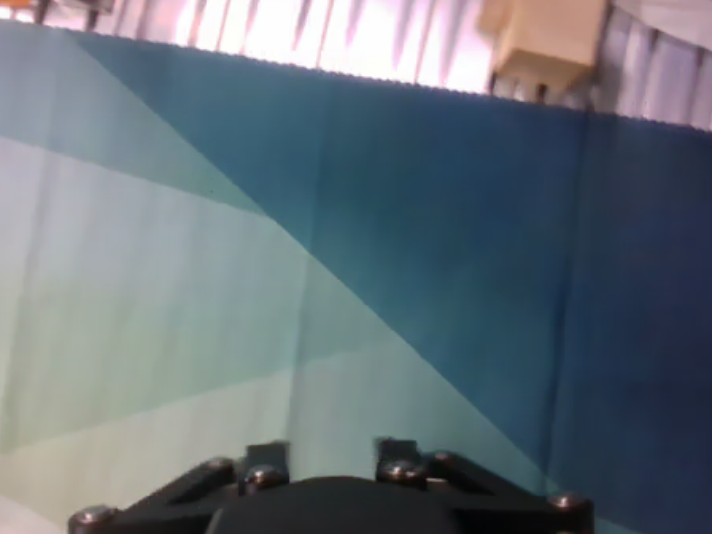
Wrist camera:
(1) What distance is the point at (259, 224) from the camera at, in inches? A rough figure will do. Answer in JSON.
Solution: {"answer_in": 22}
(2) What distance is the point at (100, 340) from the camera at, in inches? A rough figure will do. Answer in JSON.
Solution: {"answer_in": 22}
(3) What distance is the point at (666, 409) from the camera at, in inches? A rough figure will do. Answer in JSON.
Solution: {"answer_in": 23}
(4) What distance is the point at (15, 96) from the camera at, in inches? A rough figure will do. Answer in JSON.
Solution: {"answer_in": 21}
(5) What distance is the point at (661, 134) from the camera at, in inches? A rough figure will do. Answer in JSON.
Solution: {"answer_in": 23}
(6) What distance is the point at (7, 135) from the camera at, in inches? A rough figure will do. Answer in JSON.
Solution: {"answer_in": 21}
